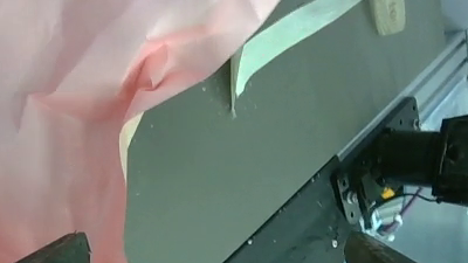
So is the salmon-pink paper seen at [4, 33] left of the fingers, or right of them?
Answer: Left
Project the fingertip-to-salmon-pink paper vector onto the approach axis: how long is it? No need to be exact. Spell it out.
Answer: Eight centimetres
